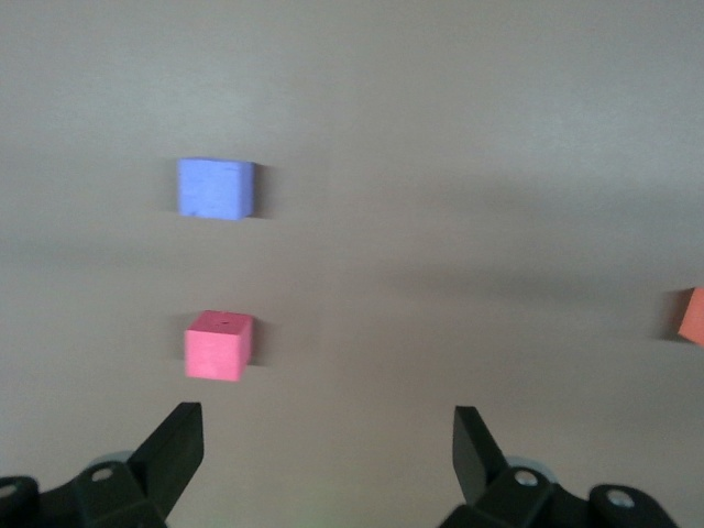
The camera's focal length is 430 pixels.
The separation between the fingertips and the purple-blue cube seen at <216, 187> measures 0.331 meters.
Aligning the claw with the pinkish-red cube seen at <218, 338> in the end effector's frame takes 0.144 meters to the left and 0.043 meters down.
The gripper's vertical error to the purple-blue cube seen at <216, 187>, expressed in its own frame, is 0.121 meters up.
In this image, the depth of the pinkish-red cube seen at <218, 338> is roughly 0.479 meters.
